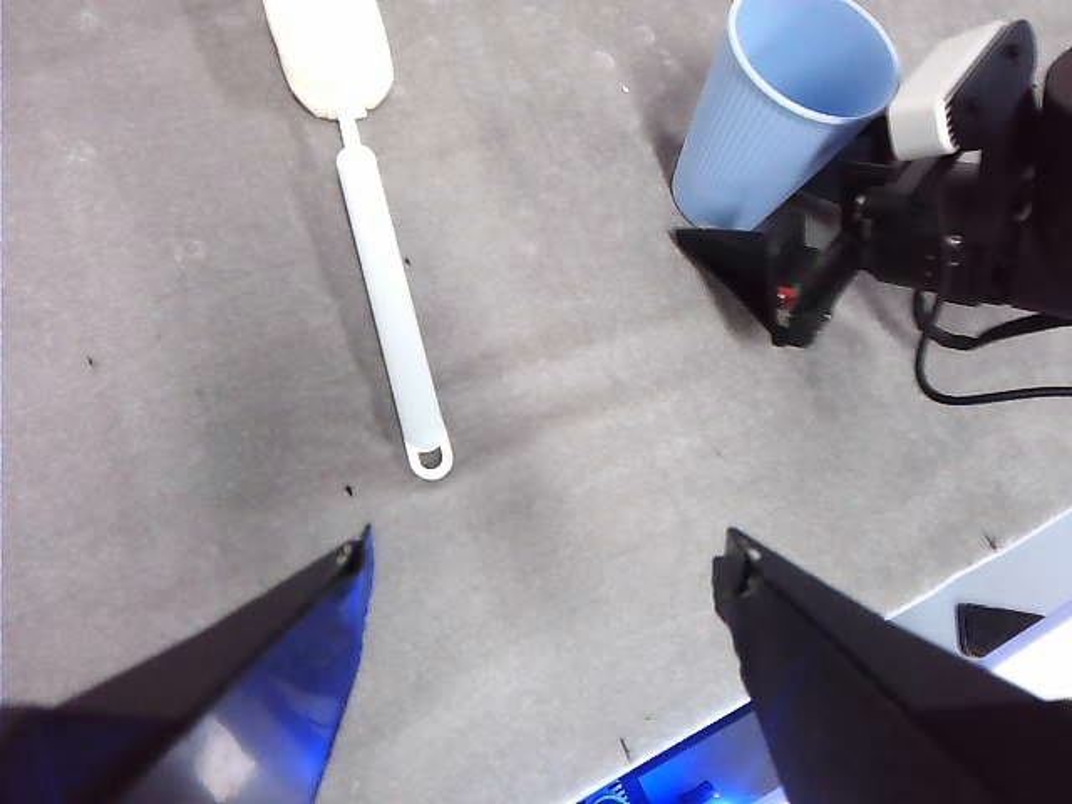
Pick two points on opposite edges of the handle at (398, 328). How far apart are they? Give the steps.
True size ~ 17.0 cm
Endpoints: (352, 145), (436, 480)
Apparent size = sqrt((436 - 352)**2 + (480 - 145)**2) = 345 px
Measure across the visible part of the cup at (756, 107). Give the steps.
True size ~ 7.3 cm
Endpoints: (704, 89), (851, 140)
Apparent size = sqrt((851 - 704)**2 + (140 - 89)**2) = 156 px
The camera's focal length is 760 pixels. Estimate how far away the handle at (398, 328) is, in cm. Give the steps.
Depth = focal length * true size / apparent size = 760 * 17.0 / 345 = 37.4 cm
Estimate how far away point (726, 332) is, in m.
0.407
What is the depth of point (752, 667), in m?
0.117
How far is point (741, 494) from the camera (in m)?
0.371
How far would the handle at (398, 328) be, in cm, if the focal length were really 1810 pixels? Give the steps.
Depth = focal length * true size / apparent size = 1810 * 17.0 / 345 = 89.2 cm
